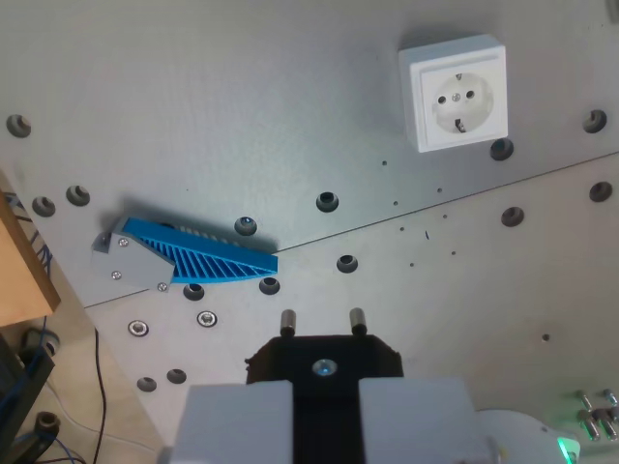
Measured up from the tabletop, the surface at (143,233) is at 2.9 centimeters.
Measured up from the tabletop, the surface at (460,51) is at 4.2 centimeters.
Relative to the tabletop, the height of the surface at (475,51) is 4.8 centimeters.
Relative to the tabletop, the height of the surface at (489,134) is 5.1 centimeters.
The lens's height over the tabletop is 43.2 centimeters.
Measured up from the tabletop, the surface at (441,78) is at 5.1 centimeters.
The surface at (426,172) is 0.0 centimeters above the tabletop.
